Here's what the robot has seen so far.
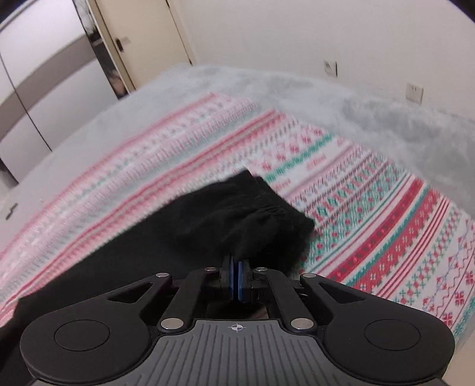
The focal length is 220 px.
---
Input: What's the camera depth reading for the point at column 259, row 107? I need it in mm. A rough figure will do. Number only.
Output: 444
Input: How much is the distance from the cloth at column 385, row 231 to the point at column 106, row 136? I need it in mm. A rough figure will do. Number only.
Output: 884
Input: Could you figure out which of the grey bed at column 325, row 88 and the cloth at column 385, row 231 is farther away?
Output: grey bed
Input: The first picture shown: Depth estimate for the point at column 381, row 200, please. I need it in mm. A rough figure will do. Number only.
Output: 230
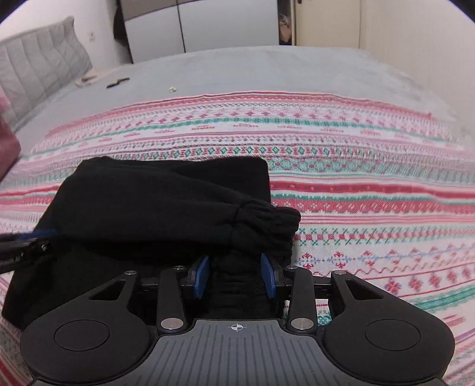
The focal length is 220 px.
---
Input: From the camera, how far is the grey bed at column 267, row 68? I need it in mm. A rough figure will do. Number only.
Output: 621
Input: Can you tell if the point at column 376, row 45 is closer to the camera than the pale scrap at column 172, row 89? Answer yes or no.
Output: No.
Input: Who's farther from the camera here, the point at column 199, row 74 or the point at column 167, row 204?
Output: point at column 199, row 74
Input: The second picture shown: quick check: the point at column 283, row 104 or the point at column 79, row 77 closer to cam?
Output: point at column 283, row 104
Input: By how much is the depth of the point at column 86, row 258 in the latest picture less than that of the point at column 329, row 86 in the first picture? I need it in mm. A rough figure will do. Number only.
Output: 294
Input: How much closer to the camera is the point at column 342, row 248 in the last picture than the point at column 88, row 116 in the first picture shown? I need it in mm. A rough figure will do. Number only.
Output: 1418
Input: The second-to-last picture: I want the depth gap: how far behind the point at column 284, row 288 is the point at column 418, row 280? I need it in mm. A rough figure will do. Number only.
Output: 78
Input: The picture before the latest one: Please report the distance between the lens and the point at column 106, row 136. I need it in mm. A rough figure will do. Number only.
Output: 705
